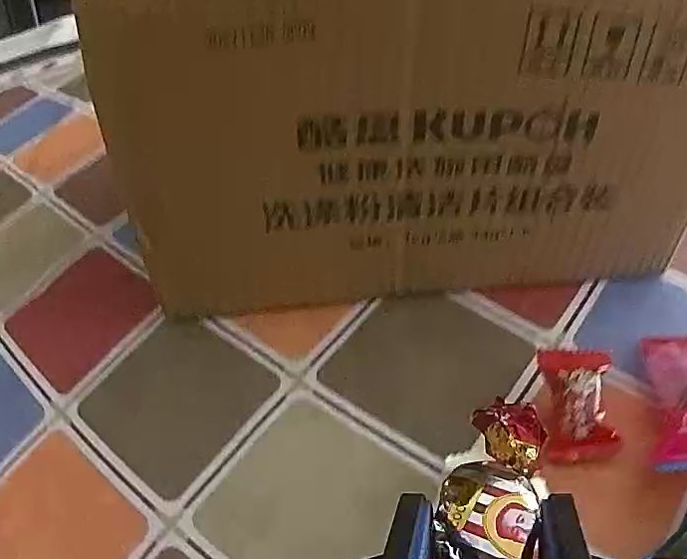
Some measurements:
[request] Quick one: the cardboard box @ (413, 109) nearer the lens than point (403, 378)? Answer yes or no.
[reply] yes
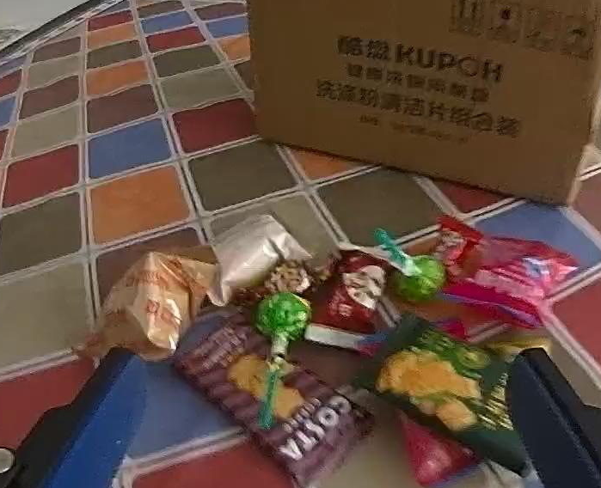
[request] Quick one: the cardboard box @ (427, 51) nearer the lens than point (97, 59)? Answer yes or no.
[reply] yes
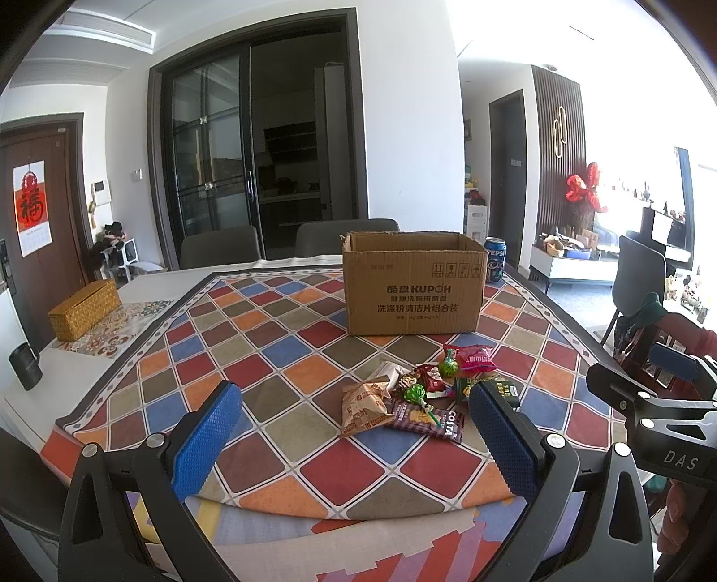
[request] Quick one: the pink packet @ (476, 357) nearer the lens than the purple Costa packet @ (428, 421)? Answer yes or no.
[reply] no
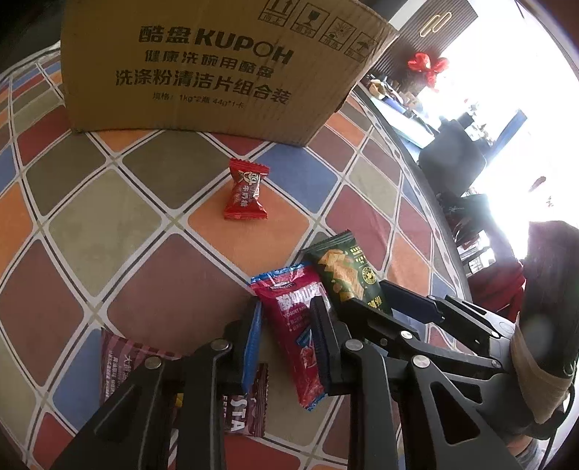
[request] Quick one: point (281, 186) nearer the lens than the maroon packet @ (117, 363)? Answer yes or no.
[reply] no
